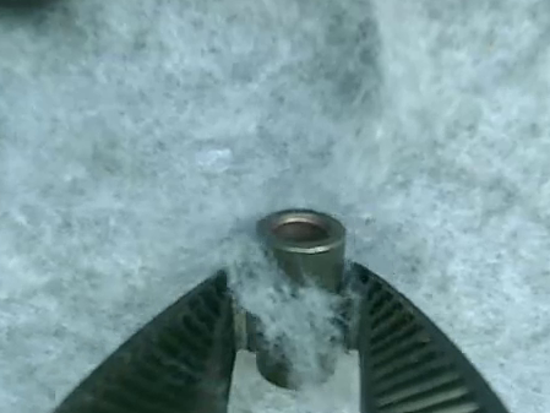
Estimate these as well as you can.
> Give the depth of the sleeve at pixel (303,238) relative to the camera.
10.8 centimeters.
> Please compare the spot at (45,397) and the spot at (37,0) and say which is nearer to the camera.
The spot at (37,0).
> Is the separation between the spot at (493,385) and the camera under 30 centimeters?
Yes.
